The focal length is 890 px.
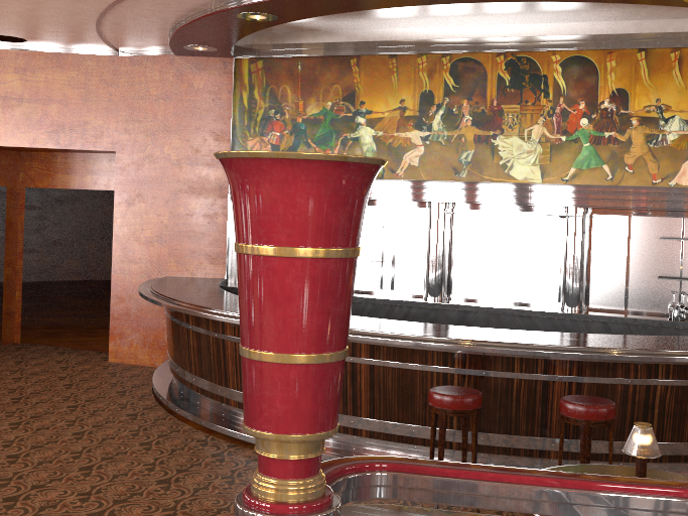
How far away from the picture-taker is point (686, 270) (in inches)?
340

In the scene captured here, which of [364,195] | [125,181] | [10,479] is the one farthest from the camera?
[125,181]

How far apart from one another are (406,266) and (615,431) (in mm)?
3848

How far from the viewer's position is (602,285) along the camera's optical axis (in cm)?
892

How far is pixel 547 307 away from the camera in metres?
8.99

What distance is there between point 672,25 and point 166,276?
592 cm

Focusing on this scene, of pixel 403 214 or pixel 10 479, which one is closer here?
pixel 10 479

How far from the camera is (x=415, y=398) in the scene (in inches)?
252

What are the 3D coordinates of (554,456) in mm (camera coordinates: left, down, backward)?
(-1458, 1368, -6222)

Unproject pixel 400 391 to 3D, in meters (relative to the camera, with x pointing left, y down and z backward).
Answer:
(-0.41, 0.95, -6.44)

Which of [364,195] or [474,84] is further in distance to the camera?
[474,84]

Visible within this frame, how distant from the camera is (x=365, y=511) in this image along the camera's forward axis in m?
2.32

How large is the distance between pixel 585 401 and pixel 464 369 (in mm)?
929

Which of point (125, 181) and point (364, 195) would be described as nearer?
point (364, 195)

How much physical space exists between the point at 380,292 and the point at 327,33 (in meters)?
2.87

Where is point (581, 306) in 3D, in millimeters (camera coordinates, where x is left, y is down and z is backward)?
(-2360, 483, -8858)

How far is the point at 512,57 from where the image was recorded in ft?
29.3

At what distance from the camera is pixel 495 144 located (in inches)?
356

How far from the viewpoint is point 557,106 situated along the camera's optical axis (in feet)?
28.9

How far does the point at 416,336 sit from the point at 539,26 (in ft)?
13.4

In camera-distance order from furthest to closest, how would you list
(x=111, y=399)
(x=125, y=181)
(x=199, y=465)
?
(x=125, y=181) > (x=111, y=399) > (x=199, y=465)

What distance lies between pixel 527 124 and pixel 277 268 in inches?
293

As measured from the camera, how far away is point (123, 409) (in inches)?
322
